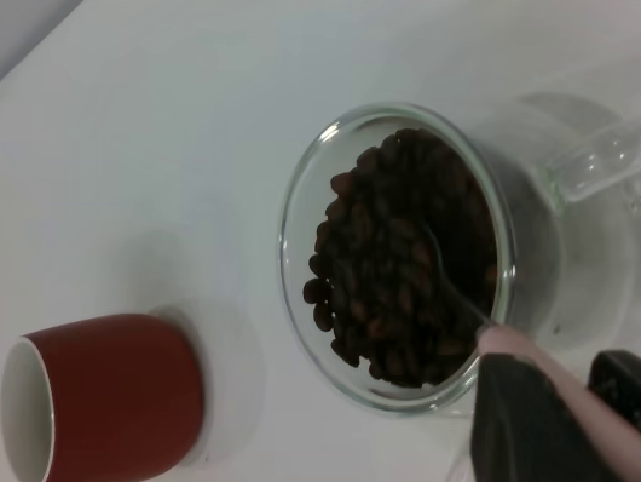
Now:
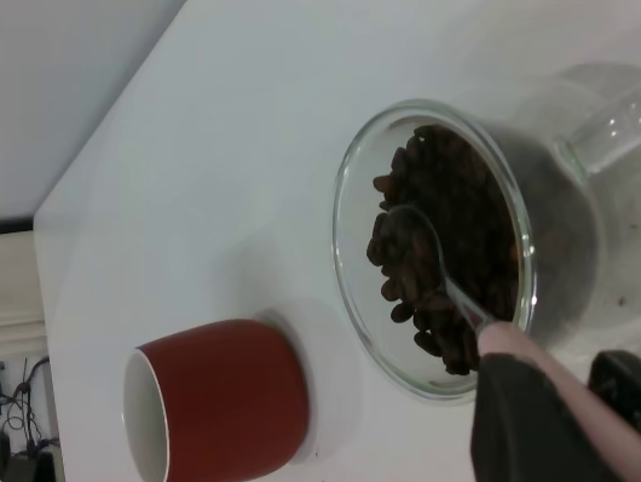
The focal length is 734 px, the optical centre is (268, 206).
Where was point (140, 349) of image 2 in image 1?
[28, 337]
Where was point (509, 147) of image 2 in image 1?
[494, 162]
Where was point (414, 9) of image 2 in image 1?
[370, 13]
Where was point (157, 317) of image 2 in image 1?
[37, 304]
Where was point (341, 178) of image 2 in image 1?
[301, 175]
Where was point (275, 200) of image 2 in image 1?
[191, 192]
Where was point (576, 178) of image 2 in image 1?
[551, 205]
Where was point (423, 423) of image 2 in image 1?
[330, 434]
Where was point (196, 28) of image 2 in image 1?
[120, 1]
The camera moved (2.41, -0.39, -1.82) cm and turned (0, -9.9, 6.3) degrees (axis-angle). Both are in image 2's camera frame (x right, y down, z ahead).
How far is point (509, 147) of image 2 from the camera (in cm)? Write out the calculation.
Same point in image 1: (494, 162)
Lens distortion: small
With the camera's turn undone = (494, 162) rotated by (0, 9.9, -6.3) degrees = (635, 125)
Disparity in x = 635 − 509 = 126 px
Pixels from centre = 635 − 268 = 367 px
Depth = (focal length × move right − pixels from centre × move ahead) / disparity = (734 × 2.41 − 367 × (-1.82)) / 126 = (1768.94 − (-667.94)) / 126 = 2436.88 / 126 = 19.3 cm
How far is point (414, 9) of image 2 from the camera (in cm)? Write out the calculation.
Same point in image 1: (370, 13)
Lens distortion: small
With the camera's turn undone = (370, 13) rotated by (0, 9.9, -6.3) degrees = (480, -12)
Disparity in x = 480 − 414 = 66 px
Pixels from centre = 480 − 268 = 212 px
Depth = (focal length × move right − pixels from centre × move ahead) / disparity = (734 × 2.41 − 212 × (-1.82)) / 66 = (1768.94 − (-385.84)) / 66 = 2154.78 / 66 = 32.6 cm
